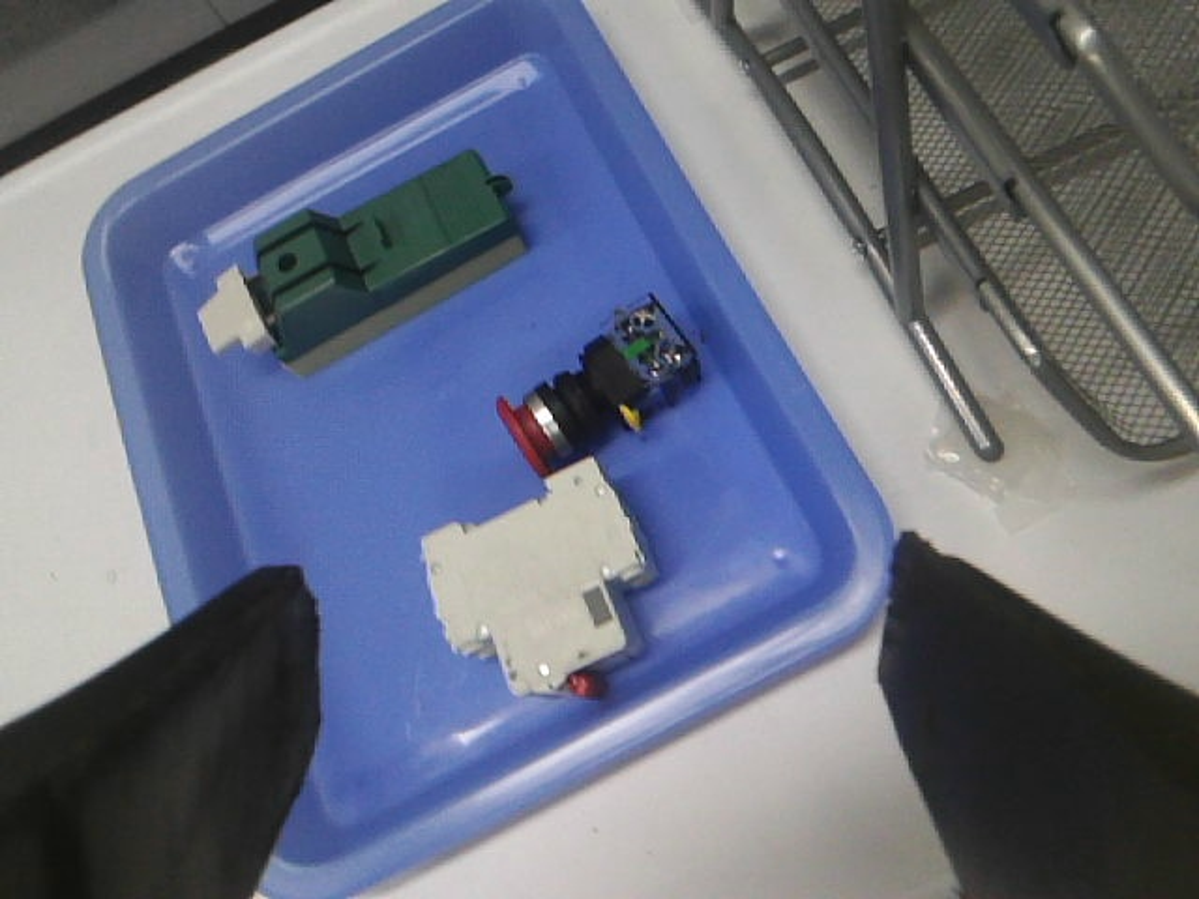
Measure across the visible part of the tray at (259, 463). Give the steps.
Physical size ~ 26.1 cm
Edge pixels: (162, 581), (741, 274)
Size in the image = sqrt((741 - 162)**2 + (581 - 274)**2) = 655 px
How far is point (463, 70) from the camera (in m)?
0.441
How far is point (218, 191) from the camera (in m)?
0.443
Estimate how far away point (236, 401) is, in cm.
42.0
